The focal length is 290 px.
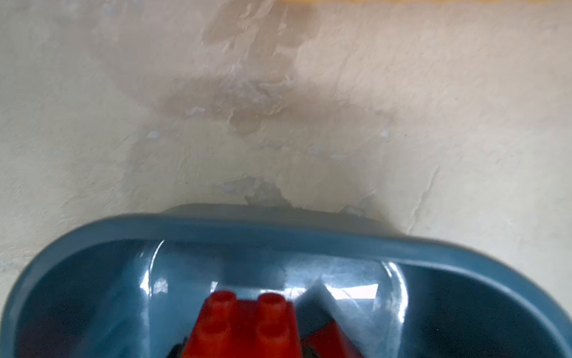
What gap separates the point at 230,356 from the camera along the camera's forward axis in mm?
73

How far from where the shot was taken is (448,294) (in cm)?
11.2

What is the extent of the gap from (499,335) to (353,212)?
0.210ft

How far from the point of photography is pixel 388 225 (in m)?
0.140

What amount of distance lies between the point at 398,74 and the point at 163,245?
13.0cm

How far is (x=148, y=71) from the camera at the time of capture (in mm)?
128

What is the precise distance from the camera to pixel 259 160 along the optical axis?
13.5cm

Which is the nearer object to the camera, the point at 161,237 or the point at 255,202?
the point at 161,237

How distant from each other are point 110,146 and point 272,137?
7.9 cm

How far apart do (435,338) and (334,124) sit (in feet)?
0.309

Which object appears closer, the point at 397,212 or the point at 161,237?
the point at 161,237

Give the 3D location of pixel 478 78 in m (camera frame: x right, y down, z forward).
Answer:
(0.078, -0.038, 0.134)

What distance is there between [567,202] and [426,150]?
64mm

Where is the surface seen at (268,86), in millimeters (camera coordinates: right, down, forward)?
(-9, -38, 131)

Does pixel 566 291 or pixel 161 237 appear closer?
pixel 161 237

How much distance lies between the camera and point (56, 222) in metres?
0.134

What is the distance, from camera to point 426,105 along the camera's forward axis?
135mm

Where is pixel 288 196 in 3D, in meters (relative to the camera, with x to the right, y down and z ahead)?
(0.000, 0.008, 0.137)

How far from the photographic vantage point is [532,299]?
73 millimetres

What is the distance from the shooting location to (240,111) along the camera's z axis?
5.19 inches

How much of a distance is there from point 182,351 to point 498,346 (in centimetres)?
9.7
